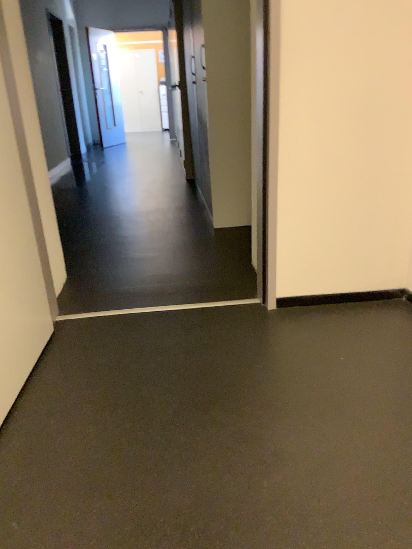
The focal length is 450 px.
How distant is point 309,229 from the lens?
1850mm

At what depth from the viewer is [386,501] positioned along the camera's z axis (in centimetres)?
102

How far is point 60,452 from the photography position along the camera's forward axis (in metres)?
1.21

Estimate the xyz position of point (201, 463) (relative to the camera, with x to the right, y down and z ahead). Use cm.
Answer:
(-1, 50, 116)

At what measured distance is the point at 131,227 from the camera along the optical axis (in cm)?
325

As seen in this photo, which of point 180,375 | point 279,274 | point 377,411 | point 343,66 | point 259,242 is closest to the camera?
point 377,411

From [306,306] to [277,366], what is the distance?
49 centimetres

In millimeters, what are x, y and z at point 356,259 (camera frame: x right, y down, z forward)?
(638, -38, 1922)

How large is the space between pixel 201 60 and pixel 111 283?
4.96 feet

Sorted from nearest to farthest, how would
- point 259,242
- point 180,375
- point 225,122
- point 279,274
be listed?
1. point 180,375
2. point 279,274
3. point 259,242
4. point 225,122

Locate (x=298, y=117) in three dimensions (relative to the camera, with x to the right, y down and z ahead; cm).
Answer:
(35, -56, 169)

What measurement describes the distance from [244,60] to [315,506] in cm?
258

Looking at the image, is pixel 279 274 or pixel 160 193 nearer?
pixel 279 274

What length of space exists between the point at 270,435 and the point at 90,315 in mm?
992

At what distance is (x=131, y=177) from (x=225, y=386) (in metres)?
3.86

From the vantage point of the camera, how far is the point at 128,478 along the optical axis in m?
1.12

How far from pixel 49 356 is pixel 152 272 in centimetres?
84

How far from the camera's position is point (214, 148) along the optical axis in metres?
2.97

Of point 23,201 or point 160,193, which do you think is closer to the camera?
point 23,201

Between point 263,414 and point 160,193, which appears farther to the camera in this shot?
point 160,193

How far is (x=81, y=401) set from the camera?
1412mm

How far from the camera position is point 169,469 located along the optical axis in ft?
3.75

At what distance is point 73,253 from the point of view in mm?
2779
